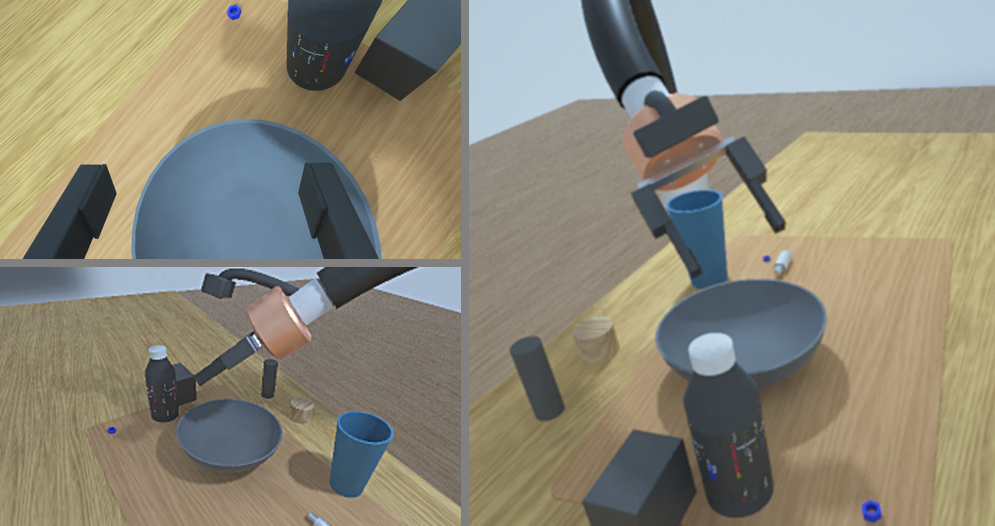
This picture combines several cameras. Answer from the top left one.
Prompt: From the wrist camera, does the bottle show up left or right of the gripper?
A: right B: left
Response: A

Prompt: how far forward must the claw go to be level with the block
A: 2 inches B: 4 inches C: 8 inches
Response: B

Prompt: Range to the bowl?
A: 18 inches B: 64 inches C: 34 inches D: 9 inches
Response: D

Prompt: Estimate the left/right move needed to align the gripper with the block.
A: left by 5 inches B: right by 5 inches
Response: B

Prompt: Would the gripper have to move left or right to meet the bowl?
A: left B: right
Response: B

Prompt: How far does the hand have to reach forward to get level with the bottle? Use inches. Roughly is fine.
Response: 3 inches.

